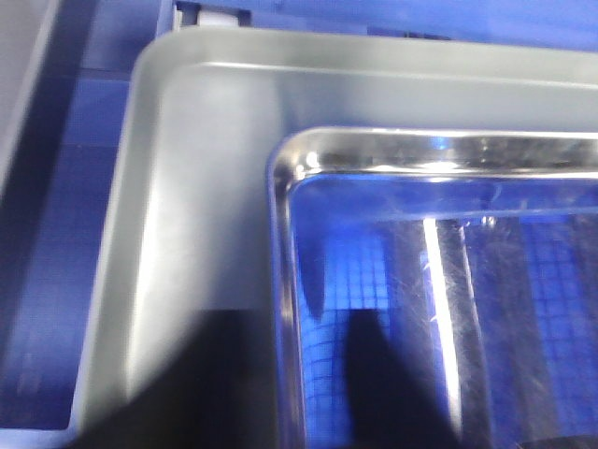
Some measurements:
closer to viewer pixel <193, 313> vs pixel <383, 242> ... pixel <193, 313>
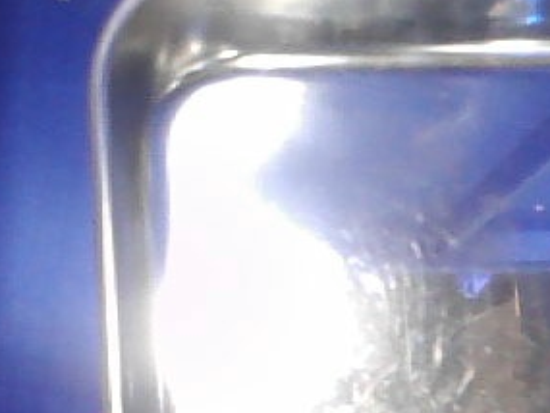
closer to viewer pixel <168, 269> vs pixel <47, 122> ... pixel <168, 269>
